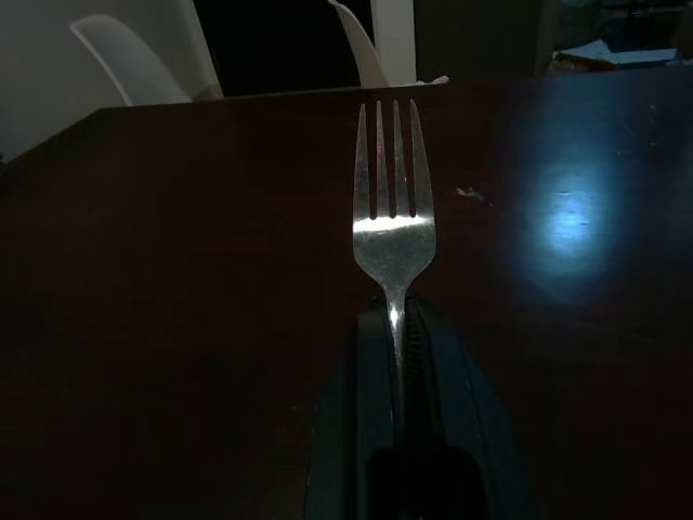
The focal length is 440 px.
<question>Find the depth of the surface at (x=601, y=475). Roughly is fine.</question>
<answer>7 inches</answer>
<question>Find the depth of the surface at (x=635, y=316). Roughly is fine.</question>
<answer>9 inches</answer>
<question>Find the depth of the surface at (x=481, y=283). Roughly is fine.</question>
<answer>10 inches</answer>
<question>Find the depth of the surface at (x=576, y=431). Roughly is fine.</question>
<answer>7 inches</answer>
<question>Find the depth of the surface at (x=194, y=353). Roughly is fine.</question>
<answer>10 inches</answer>
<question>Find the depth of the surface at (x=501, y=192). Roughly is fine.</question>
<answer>13 inches</answer>
